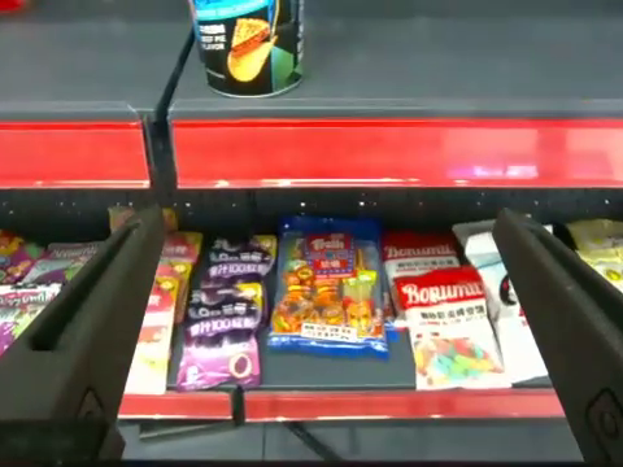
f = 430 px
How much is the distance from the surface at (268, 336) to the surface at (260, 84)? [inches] 15.7
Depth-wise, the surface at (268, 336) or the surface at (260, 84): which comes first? surface at (260, 84)
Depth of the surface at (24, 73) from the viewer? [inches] 11.8
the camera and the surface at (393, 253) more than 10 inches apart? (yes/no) yes
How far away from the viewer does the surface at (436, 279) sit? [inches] 24.8
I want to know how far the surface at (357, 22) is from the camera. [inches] 14.0
